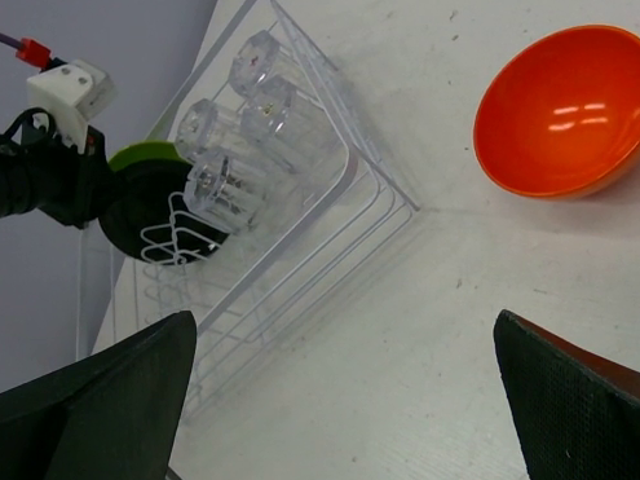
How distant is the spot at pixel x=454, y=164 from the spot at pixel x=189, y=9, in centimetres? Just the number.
70.4
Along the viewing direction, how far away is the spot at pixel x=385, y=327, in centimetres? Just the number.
41.2
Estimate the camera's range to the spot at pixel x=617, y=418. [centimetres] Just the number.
8.0
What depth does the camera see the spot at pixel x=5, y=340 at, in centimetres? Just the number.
79.2
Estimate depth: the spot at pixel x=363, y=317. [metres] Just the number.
0.432
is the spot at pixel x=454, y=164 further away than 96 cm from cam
no
